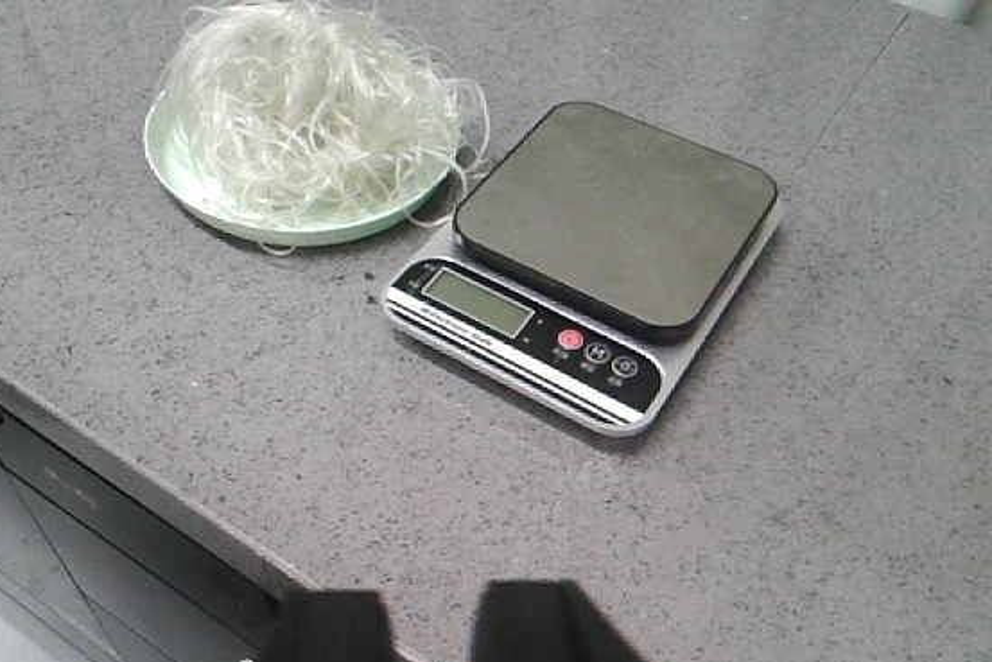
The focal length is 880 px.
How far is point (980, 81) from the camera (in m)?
0.62
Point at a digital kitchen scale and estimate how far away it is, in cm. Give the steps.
Location: (583, 273)
Edge pixels: (480, 186), (709, 331)
Size in the image = √((709 − 480)² + (331 − 186)²) = 271 px
Actual size ≈ 14.0 cm
Depth = focal length × actual size ÷ size in the image = 880 × 14.0 ÷ 271 = 45.5 cm
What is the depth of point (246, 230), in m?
0.47
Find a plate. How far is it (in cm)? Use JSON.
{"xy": [196, 189], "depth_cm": 50.0}
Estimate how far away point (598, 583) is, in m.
0.37
